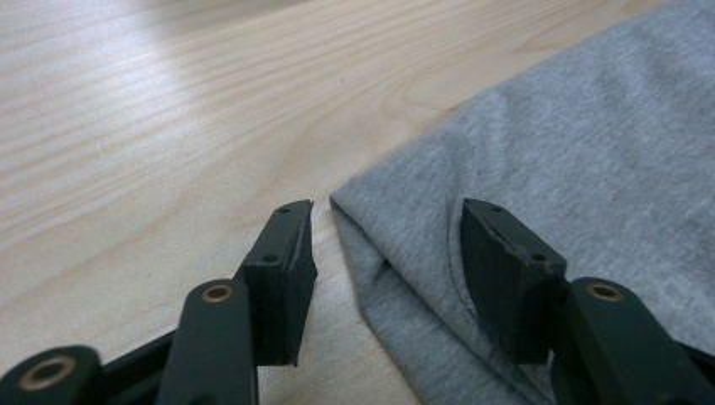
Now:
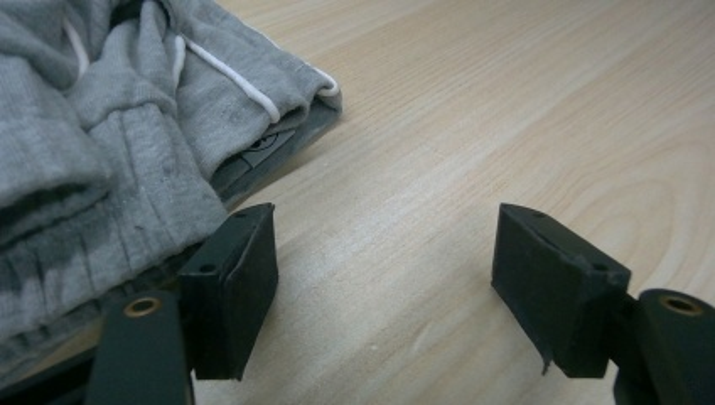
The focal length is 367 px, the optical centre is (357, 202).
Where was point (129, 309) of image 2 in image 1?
on the gripper
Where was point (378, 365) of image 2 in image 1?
out of view
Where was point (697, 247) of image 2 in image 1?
out of view
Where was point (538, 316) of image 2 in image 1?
on the gripper
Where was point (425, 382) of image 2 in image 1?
out of view
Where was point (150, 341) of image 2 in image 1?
on the gripper
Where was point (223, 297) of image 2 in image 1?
on the gripper
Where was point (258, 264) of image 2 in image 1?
on the gripper
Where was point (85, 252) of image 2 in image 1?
out of view
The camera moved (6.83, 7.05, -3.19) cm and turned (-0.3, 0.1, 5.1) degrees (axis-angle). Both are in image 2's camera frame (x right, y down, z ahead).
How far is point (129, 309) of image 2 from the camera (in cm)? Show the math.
Same point in image 1: it moves with the camera, so can't triangulate
Depth ≈ 6.1 cm
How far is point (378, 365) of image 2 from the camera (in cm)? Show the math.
Same point in image 1: out of view, so can't triangulate
Depth ≈ 9.6 cm
